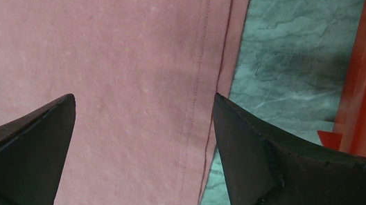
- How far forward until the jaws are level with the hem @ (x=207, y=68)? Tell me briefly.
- Roughly 1.9 inches ahead of the tips.
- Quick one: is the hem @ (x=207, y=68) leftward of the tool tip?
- no
